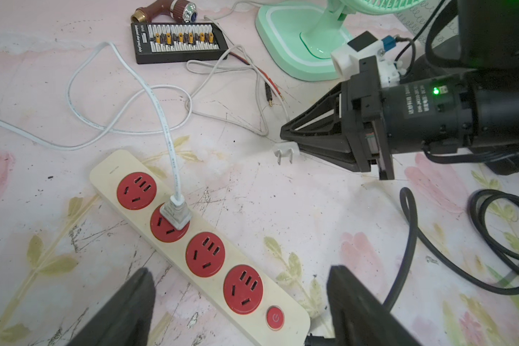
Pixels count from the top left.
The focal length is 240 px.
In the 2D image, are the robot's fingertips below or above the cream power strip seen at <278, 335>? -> above
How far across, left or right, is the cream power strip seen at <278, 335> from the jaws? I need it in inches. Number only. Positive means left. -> -1.3
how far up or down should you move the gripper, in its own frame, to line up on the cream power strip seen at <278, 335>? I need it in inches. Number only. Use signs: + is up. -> -5.8
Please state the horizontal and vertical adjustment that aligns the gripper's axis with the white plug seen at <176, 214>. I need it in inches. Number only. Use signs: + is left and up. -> [+2.3, -2.5]
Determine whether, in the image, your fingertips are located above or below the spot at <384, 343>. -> above
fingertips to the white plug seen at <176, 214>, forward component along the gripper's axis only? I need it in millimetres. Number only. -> 105
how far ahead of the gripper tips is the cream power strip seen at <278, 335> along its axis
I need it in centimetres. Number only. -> 5.6
